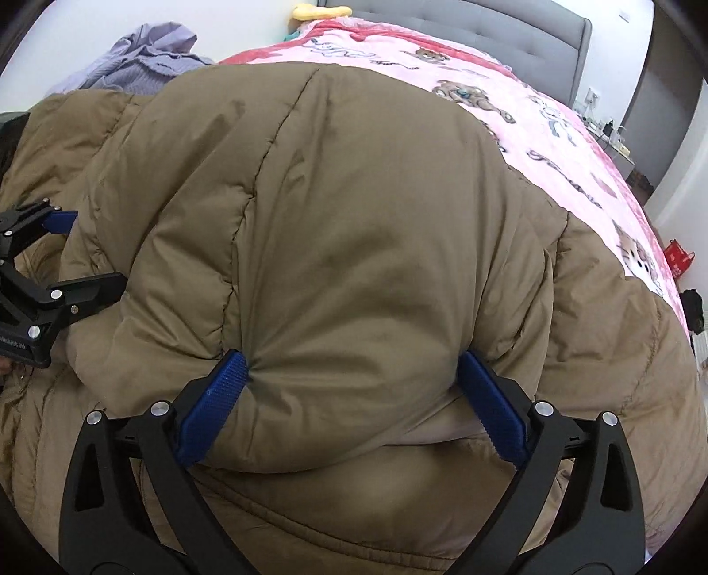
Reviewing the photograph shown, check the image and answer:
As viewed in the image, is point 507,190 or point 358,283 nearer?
point 358,283

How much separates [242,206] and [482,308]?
0.360 ft

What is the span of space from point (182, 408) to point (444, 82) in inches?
30.43

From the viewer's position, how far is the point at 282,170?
10.4 centimetres

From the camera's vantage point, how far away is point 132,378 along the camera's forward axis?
0.084 m

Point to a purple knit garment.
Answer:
[146, 58]

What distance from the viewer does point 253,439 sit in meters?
0.087

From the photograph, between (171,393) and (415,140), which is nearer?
(171,393)

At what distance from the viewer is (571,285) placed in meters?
0.119

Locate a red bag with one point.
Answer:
[679,259]

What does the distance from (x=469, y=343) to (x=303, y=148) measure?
0.109 metres

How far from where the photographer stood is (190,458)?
54 mm

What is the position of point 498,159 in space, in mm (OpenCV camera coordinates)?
(77, -68, 121)

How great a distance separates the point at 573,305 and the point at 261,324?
6.05 inches

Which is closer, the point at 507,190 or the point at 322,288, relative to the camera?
the point at 322,288

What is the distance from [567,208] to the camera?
0.276m

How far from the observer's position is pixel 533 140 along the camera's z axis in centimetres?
38.9

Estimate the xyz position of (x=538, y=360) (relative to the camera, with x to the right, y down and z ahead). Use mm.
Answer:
(83, 34, 101)

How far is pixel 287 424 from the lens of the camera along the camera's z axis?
87 mm
